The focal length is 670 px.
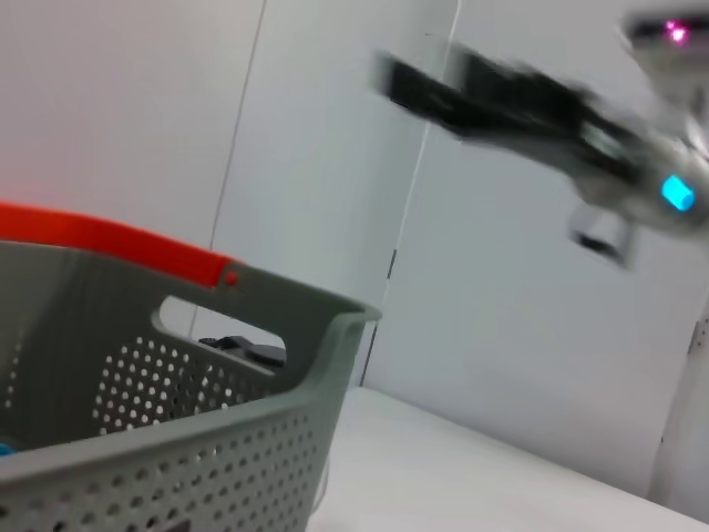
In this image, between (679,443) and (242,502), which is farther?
(679,443)

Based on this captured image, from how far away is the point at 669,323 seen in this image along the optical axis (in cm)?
82.6

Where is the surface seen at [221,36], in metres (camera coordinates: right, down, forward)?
(-0.108, -0.201, 0.581)

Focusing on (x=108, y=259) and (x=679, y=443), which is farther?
(x=679, y=443)

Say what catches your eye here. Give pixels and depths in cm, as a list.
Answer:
- orange strip (111, 238): 48.6 cm

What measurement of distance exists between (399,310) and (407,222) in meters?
0.13

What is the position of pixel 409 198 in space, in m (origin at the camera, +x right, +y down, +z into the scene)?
(0.089, -0.103, 0.965)

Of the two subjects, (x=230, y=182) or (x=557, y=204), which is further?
(x=557, y=204)

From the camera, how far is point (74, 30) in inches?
18.33

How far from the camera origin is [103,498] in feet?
0.72

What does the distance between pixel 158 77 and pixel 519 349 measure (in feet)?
1.92

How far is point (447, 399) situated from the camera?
0.94 meters

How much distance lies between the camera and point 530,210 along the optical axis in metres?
0.89

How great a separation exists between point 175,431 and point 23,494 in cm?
5.3

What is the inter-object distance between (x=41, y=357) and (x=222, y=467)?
0.26 m

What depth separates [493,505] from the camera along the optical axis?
0.67 meters

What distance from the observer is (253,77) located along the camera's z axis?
62.7 centimetres

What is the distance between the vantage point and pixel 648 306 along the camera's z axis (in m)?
0.83
